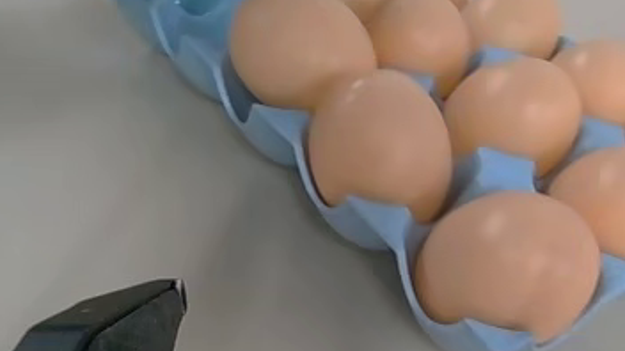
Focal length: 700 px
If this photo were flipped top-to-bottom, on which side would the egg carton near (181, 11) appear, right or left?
left

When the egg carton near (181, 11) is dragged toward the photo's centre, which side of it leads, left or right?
right

